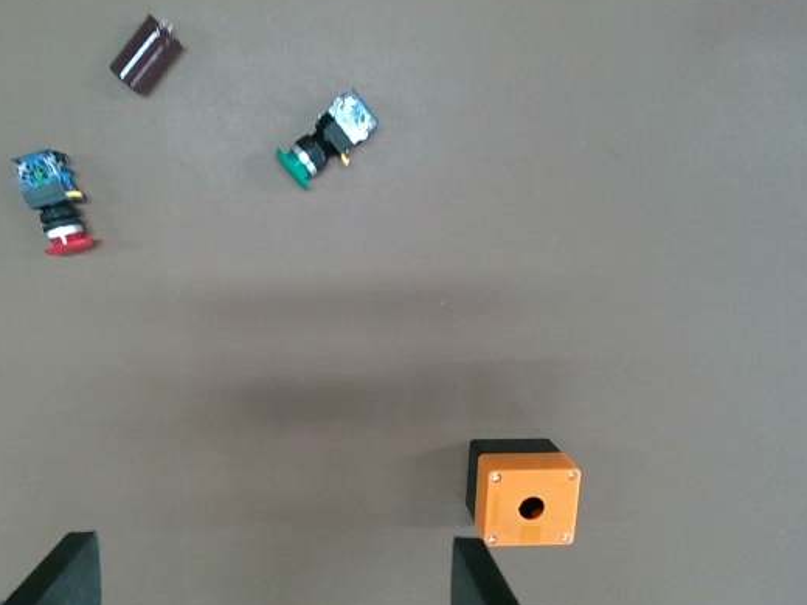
Query: Depth reading at the green-capped button at (325, 140), in m? Answer in a sentence.
Result: Its depth is about 0.468 m.
Query: How far does the TCP still need to travel forward to reach the level of the red button at (56, 202), in m? Tell me briefly.
Result: 0.324 m forward.
Query: Give me the fingertip distance to the orange box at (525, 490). I need it in m. Answer in a sentence.
Result: The fingertips are 0.390 m from the orange box.
Query: Does the red button at (56, 202) appear on the right-hand side relative to the gripper? Write 1 for yes and 0 for no.
Result: 0
Query: Align with the green-capped button at (325, 140): left or right? Tell me briefly.
Result: Right, judging by the image.
